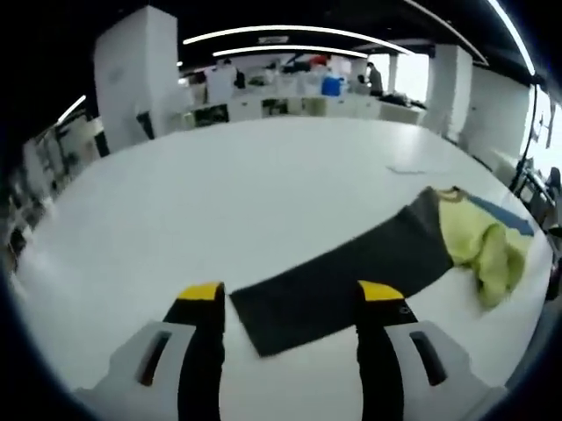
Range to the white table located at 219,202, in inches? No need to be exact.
The camera is 13in from the white table located at 219,202.
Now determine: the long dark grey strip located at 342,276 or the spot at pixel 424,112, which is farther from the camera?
The spot at pixel 424,112, by depth.
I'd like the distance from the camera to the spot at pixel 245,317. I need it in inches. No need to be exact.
Roughly 7in.
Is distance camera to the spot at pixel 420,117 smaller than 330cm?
Yes
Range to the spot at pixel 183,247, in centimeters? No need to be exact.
About 25cm.
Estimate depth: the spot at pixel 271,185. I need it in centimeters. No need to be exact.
Maybe 38cm.
